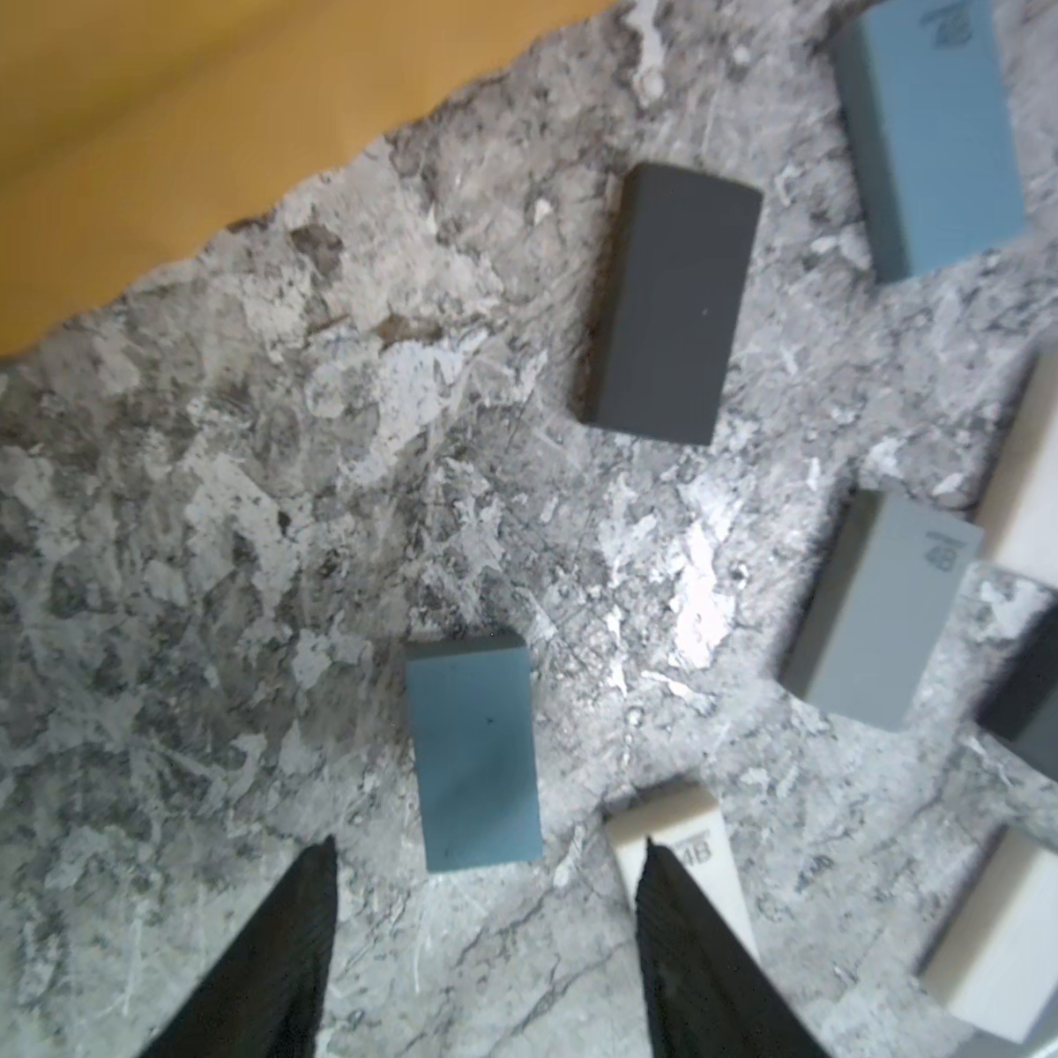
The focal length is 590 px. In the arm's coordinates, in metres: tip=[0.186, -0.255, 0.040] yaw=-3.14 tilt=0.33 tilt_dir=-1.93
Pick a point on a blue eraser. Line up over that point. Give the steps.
Blue eraser: at (472, 750)
Where the gripper would land: (462, 788)
Error right in the image ≈ 0.002 m
Error up in the image ≈ 0.008 m
Image right, in the arm's axes = (cos(yaw), sin(yaw)) = (cos(-3.14), sin(-3.14)) = (-1.000, -0.002)
Image up, in the arm's axes = (-sin(yaw), cos(yaw)) = (0.002, -1.000)
Move = error right × image right + error up × image up = 0.002 × (-1.000, -0.002) + 0.008 × (0.002, -1.000) = (-0.002, -0.008) m
New position = tip + move = (0.186, -0.255) + (-0.002, -0.008) = (0.184, -0.263) m
Distance to move = √((-0.002)² + (-0.008)²) = 0.008 m
Lined up before the move (within 0.02 m)? 0.008 < 0.02, so yes
